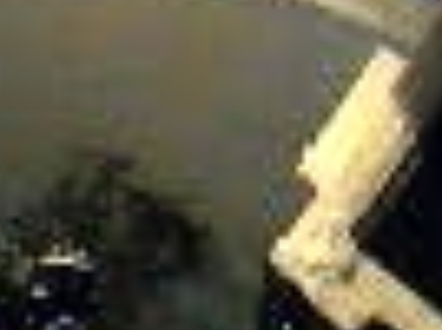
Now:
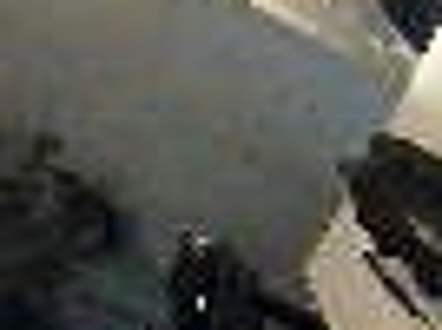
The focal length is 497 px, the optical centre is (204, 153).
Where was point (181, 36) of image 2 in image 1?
[247, 42]
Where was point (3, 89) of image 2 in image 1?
[70, 110]
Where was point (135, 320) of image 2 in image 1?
out of view
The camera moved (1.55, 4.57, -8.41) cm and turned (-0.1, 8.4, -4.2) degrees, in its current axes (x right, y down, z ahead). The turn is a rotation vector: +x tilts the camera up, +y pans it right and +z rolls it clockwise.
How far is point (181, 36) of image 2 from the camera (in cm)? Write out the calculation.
Same point in image 1: (247, 42)
Lens distortion: small
With the camera's turn undone = (247, 42) rotated by (0.1, -8.4, 4.2) degrees = (182, 42)
Parallax in y = 42 - 36 = 6 px, too small to triangulate
Estimated depth ~ 210.5 cm
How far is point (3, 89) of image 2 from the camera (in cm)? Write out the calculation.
Same point in image 1: (70, 110)
Lens distortion: too large to triangulate
Estimated depth ~ 235.3 cm
